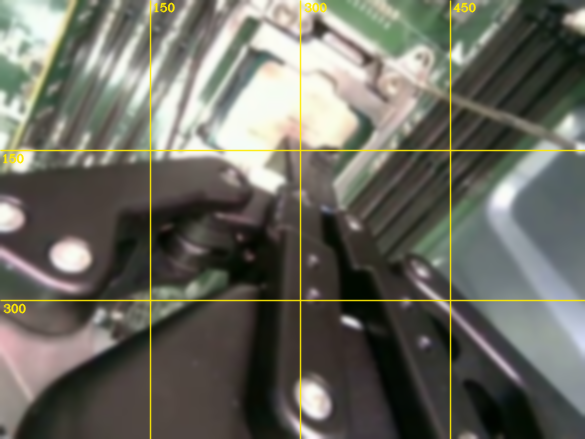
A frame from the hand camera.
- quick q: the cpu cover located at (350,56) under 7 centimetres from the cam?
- No.
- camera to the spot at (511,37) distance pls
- 16.6 centimetres.
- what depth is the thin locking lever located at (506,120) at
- 13.1 centimetres.
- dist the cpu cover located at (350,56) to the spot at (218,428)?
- 13.5 centimetres.
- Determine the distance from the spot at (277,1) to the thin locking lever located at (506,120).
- 8.0 centimetres.
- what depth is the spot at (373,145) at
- 18.8 centimetres.
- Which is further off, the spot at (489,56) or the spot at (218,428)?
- The spot at (489,56).
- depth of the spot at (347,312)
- 10.4 centimetres.
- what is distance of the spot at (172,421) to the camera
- 5.9 centimetres.
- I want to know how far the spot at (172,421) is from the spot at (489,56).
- 16.1 centimetres.
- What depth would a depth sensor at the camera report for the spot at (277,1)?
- 15.2 centimetres.
